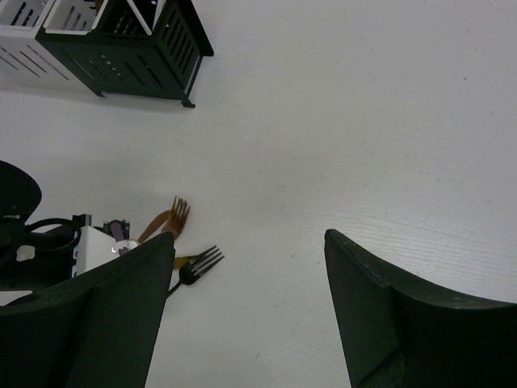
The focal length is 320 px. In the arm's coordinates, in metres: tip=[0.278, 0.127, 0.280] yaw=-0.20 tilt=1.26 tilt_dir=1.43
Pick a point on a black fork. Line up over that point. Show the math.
Black fork: at (191, 271)
Going straight down, the gripper lands at: (297, 290)
Gap right in the picture ~ -0.132 m
Gap up in the picture ~ 0.026 m
Picture right, in the arm's axes = (cos(yaw), sin(yaw)) = (cos(-0.20), sin(-0.20)) = (0.980, -0.199)
Picture up, in the arm's axes = (-sin(yaw), cos(yaw)) = (0.199, 0.980)
Move = gap right * picture right + gap up * picture up = -0.132 * (0.980, -0.199) + 0.026 * (0.199, 0.980) = (-0.124, 0.052) m
New position = tip + move = (0.278, 0.127) + (-0.124, 0.052) = (0.154, 0.179) m
Distance to move = sqrt((-0.124)**2 + 0.052**2) = 0.134 m
Lined up already (within 0.02 m)? 0.134 >= 0.02, so no
